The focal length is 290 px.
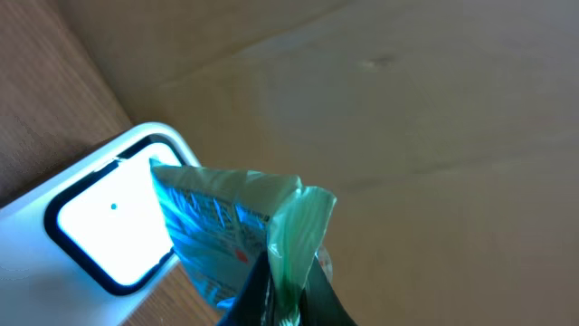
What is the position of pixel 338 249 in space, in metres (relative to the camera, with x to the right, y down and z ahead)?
(0.057, 0.096, 0.322)

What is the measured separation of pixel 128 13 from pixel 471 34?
0.887ft

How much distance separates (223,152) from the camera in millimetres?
297

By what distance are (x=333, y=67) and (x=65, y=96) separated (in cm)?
21.1

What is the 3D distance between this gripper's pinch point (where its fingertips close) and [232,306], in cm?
3.5

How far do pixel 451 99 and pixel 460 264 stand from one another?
17.3cm

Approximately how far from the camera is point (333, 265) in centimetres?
33.6

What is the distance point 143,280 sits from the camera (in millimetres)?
177

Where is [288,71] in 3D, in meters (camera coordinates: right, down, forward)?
(0.001, -0.074, 0.241)

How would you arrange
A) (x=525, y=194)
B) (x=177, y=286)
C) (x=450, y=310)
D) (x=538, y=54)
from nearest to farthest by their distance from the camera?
(x=538, y=54), (x=525, y=194), (x=177, y=286), (x=450, y=310)

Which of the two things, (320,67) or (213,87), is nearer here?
(320,67)

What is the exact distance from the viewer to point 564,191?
0.754 ft

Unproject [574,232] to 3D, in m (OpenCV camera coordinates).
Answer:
(0.240, 0.059, 0.243)

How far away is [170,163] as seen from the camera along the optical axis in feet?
0.647

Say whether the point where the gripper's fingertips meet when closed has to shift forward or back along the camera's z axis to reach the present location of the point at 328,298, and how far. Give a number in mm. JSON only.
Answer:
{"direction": "back", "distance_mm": 30}

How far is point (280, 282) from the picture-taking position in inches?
3.06

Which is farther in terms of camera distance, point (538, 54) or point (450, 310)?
point (450, 310)

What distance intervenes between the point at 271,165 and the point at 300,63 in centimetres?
10.2

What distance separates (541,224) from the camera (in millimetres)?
248

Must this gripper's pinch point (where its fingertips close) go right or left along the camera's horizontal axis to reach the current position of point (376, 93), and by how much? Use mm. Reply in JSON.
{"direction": "right", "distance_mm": 72}

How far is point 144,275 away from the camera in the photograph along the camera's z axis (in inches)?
7.00

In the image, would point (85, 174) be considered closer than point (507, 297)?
Yes

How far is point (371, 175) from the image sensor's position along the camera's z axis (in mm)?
269

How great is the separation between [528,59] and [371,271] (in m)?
0.241

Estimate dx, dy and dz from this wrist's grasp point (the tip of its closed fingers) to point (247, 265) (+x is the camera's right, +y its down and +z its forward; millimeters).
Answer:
(-14, 4, 14)

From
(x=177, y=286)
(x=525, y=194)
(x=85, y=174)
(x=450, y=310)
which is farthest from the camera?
(x=450, y=310)
